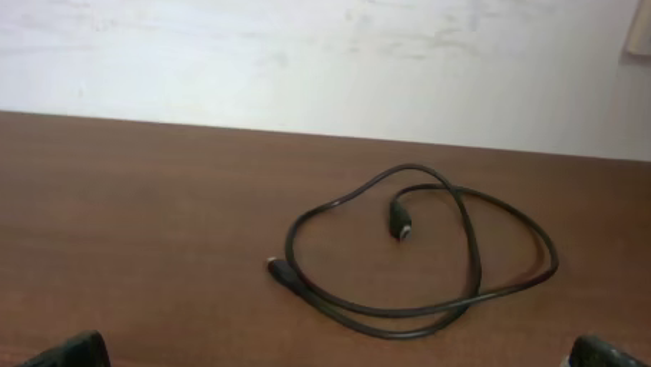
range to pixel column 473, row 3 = 54.2 centimeters
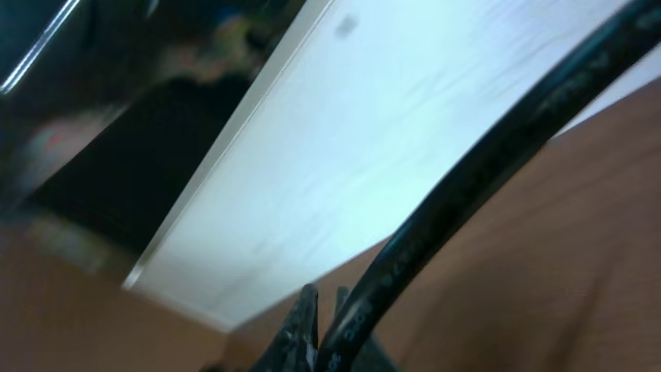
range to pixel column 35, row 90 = 109.4 centimeters
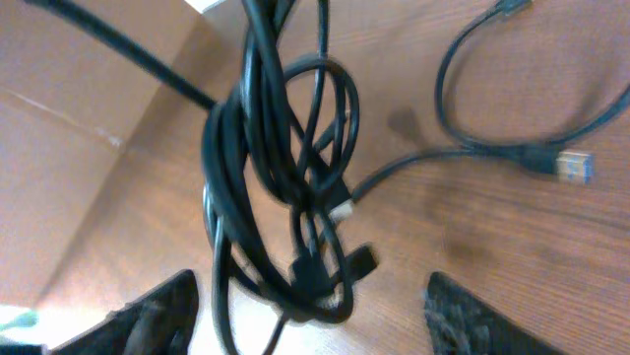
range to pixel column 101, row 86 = 74.4 centimeters
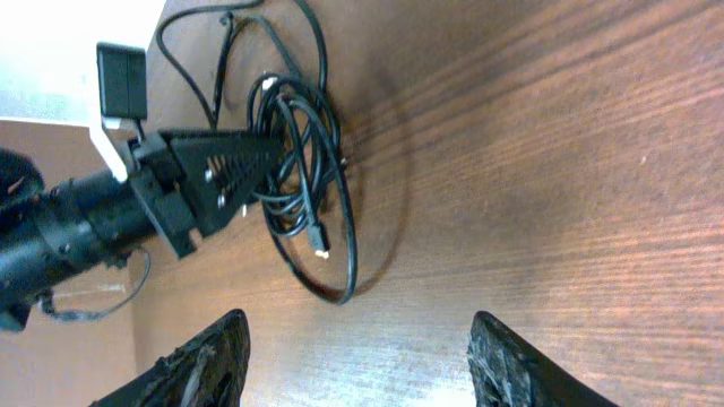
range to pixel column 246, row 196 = 26.3 centimeters
